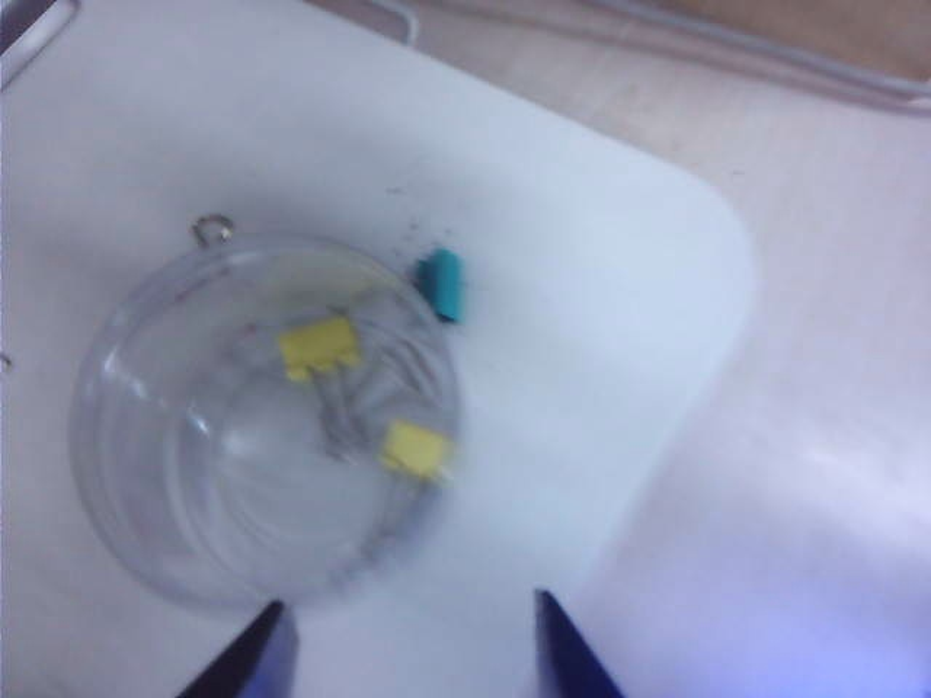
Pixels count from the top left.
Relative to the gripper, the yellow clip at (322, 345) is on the left.
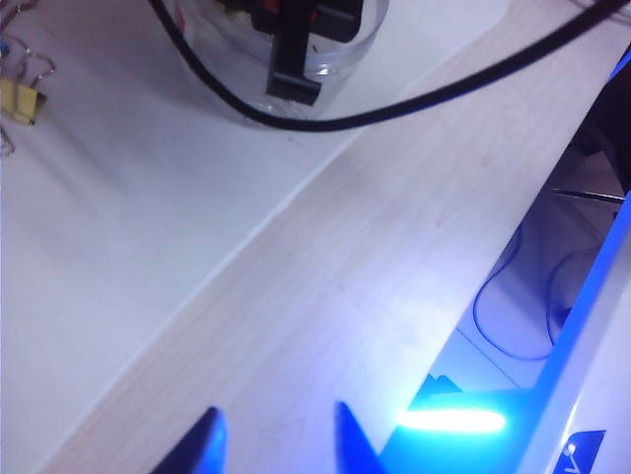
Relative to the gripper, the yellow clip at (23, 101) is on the left.
